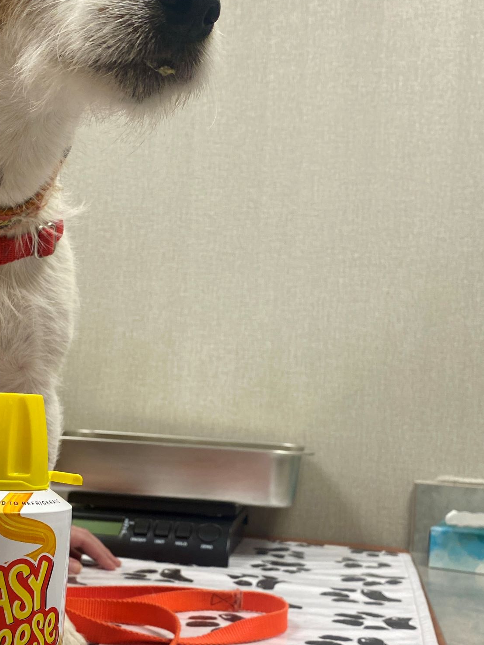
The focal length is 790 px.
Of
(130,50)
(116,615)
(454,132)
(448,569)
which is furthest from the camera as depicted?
(454,132)

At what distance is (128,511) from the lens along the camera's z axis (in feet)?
4.58

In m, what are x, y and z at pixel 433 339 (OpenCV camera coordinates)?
(0.39, 0.04, 1.63)

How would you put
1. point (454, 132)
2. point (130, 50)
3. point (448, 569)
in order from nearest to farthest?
point (130, 50)
point (448, 569)
point (454, 132)

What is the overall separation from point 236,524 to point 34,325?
711mm

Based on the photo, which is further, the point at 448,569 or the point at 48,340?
the point at 448,569

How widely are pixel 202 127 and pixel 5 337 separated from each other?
1.03m

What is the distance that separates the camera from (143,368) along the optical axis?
1.70m

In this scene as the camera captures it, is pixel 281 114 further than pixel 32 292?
Yes

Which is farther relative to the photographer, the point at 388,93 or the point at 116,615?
the point at 388,93

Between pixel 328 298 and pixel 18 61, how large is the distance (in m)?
1.03

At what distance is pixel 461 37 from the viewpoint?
167 centimetres

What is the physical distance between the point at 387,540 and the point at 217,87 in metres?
1.02

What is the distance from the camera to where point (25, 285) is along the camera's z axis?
2.66 feet

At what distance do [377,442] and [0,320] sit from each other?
1.01 m

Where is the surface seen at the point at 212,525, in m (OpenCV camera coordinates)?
(-0.05, 0.35, 1.32)

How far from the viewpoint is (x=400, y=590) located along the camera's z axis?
3.72 ft

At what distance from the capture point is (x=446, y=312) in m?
1.63

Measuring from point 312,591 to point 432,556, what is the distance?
0.39 m

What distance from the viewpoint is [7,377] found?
2.78 feet

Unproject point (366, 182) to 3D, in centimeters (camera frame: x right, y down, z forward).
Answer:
(26, -29, 167)

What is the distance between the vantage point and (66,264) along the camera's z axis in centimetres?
88

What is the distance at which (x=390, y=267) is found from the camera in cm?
165
